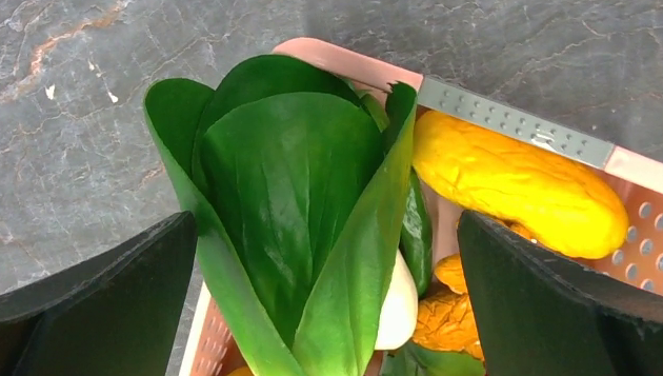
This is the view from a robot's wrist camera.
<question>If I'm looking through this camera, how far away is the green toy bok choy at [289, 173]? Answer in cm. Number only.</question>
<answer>13.6</answer>
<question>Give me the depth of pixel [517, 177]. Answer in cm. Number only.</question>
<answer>22.2</answer>
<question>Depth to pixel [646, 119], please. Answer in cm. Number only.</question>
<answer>24.5</answer>
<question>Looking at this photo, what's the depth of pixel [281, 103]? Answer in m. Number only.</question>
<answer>0.136</answer>
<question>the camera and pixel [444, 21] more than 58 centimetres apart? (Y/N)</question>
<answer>N</answer>
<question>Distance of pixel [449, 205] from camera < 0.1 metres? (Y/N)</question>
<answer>N</answer>
